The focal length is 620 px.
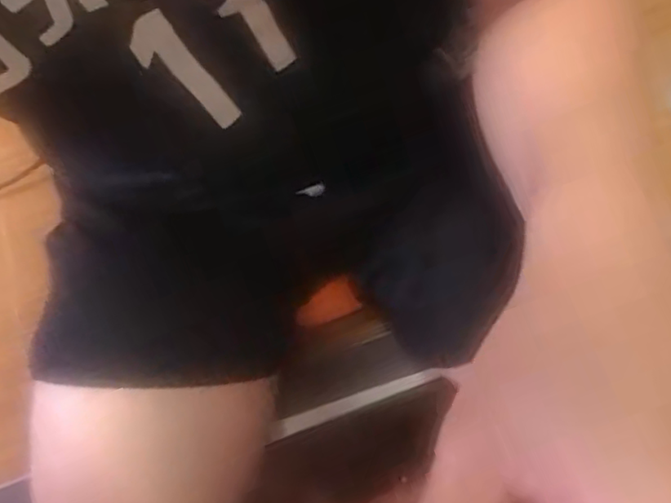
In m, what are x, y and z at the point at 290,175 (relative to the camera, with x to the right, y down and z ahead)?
(-0.033, -0.057, 0.468)

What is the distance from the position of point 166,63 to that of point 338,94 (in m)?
0.126

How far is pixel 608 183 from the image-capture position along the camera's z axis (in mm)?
195

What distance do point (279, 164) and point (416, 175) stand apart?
10.4 centimetres

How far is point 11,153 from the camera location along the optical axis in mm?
743

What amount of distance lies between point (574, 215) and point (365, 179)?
27.5 centimetres

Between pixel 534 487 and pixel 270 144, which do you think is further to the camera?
pixel 270 144

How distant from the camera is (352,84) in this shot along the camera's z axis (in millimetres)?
440

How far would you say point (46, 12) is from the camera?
0.312 m

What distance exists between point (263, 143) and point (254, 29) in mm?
101

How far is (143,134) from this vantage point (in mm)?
452

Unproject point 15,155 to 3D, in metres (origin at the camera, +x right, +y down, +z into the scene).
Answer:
(-0.359, -0.111, 0.744)

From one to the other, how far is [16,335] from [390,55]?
51.4cm

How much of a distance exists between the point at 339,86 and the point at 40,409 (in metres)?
0.339

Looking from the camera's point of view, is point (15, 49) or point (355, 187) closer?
point (15, 49)

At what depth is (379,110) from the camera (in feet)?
1.437

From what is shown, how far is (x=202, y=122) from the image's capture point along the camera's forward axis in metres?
0.457

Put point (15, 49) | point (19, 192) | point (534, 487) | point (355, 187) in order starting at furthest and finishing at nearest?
point (19, 192)
point (355, 187)
point (15, 49)
point (534, 487)

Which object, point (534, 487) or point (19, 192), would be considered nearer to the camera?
point (534, 487)

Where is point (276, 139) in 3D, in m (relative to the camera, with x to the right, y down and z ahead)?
(-0.043, -0.083, 0.463)

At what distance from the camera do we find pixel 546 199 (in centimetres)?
19.9

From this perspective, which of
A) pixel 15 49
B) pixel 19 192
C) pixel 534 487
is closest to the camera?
pixel 534 487

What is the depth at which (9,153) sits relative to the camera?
74.3 cm
